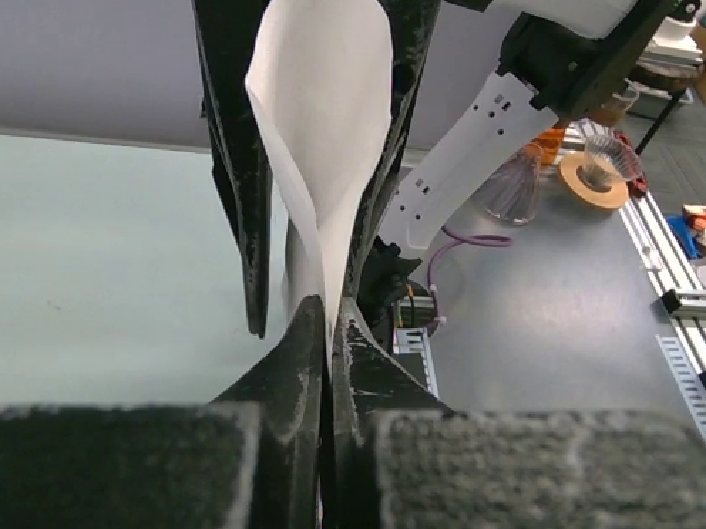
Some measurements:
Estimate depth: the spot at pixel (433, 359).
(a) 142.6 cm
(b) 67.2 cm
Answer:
(b)
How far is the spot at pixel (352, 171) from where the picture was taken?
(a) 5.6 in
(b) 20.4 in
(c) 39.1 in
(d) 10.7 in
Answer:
(a)
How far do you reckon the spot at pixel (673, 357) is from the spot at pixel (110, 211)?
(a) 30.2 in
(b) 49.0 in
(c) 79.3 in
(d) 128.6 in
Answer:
(a)
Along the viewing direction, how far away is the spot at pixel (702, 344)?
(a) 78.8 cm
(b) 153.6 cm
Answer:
(a)
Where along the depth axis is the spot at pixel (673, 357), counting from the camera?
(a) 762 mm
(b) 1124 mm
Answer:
(a)
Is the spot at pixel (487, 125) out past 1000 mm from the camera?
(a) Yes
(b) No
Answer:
(b)
